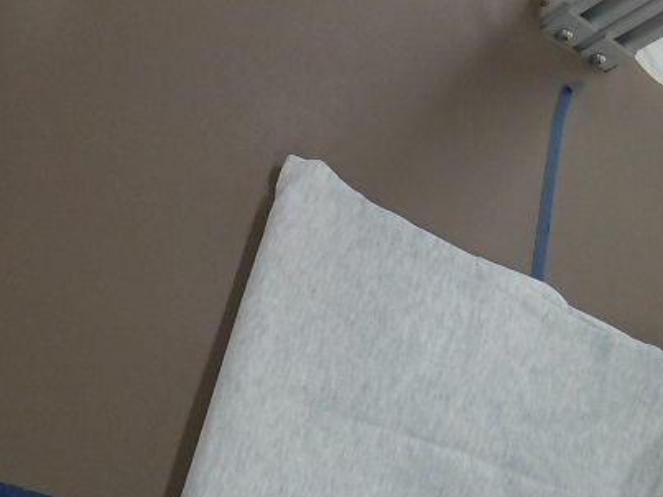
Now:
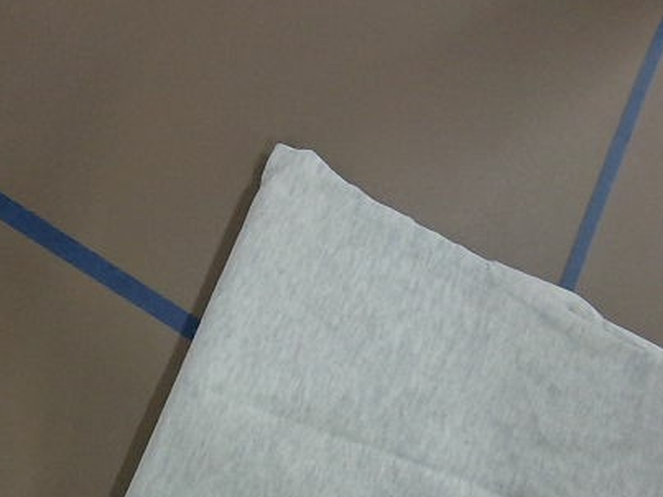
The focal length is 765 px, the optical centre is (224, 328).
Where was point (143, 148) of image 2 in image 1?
[123, 388]
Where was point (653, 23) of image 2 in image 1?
[551, 108]
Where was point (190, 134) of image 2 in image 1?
[164, 357]
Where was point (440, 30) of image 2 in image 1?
[371, 172]
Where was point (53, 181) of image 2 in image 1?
[42, 454]
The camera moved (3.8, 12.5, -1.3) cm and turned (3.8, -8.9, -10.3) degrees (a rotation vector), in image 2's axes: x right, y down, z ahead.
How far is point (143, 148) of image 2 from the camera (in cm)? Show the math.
Same point in image 1: (123, 388)
Lens distortion: small
Corrected for the turn = (123, 388) rotated by (-3.8, 8.9, 10.3) degrees = (228, 430)
Parallax in y = 430 − 148 = 282 px
Pixels from centre = 430 − 328 = 102 px
Depth = (focal length × move down − pixels from centre × move ahead) / parallax = (765 × 12.5 − 102 × (-1.3)) / 282 = (9562.5 − (-132.6)) / 282 = 9695.1 / 282 = 34.4 cm
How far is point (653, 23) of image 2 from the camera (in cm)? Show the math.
Same point in image 1: (551, 108)
Lens distortion: small
Corrected for the turn = (551, 108) rotated by (-3.8, 8.9, 10.3) degrees = (729, 222)
Parallax in y = 222 − 23 = 199 px
Pixels from centre = 222 − 328 = -106 px
Depth = (focal length × move down − pixels from centre × move ahead) / parallax = (765 × 12.5 − (-106) × (-1.3)) / 199 = (9562.5 − 137.8) / 199 = 9424.7 / 199 = 47.4 cm
